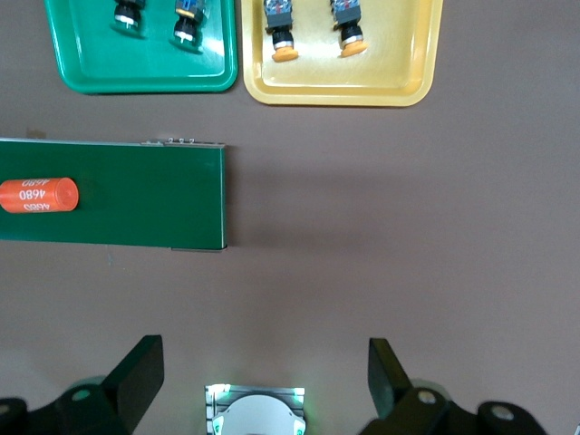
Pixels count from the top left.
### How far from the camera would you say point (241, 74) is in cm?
51.3 cm

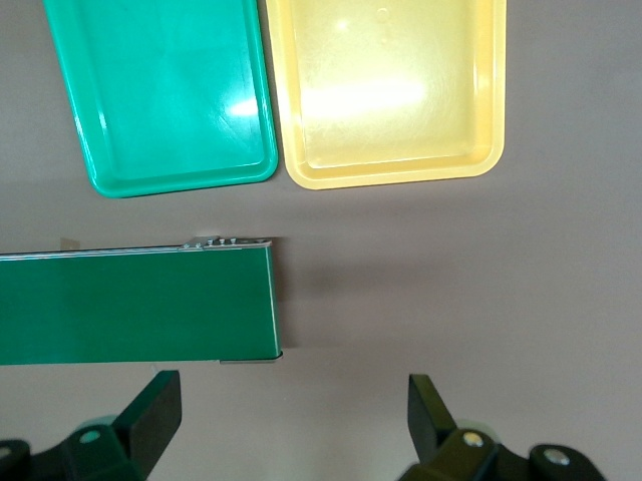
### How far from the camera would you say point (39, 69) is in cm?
50.0 cm

